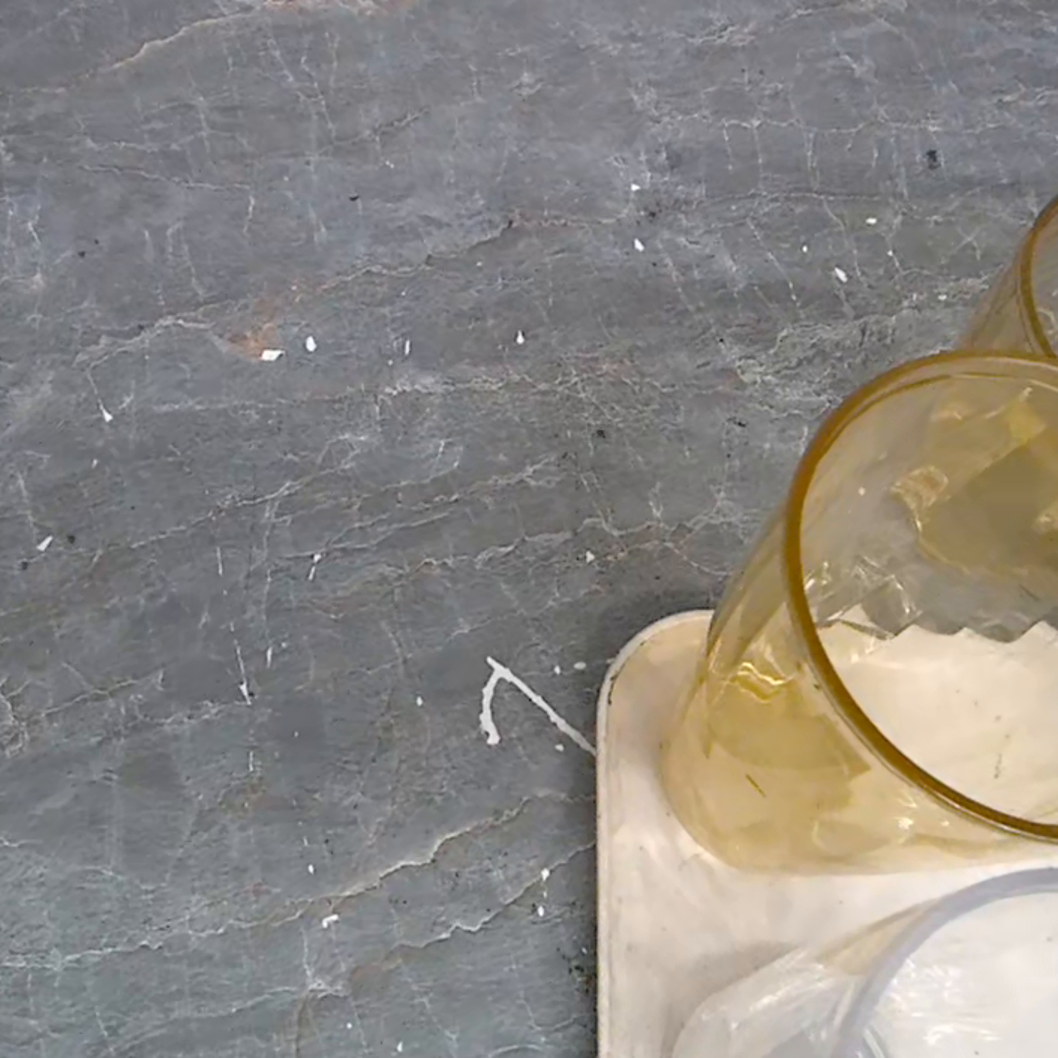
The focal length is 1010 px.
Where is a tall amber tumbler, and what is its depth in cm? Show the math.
Location: (878, 738)
Endpoints: (942, 357), (992, 852)
Size in the image = √((992 - 942)² + (852 - 357)²) = 498 px
True size ≈ 8.2 cm
Distance from the camera = focal length × true size / size in the image = 1010 × 8.2 / 498 = 16.6 cm
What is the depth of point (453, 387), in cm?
34.4
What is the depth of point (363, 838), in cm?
29.3
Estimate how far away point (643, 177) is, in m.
0.38
